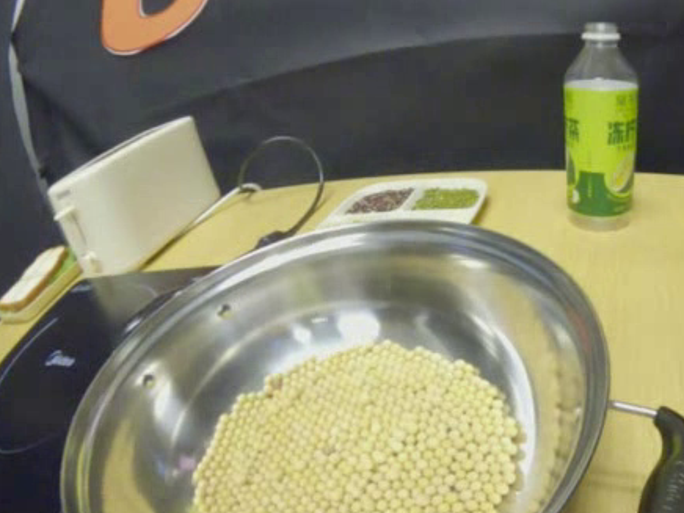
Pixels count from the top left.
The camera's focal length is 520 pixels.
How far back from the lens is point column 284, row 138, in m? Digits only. 0.804
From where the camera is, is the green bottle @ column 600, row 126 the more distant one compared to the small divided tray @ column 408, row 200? No
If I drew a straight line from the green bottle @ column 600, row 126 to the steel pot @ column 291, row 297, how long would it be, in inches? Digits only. 11.2
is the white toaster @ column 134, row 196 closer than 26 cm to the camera No
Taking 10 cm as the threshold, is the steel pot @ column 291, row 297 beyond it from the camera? Yes
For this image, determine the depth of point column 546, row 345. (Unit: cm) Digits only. 22.7
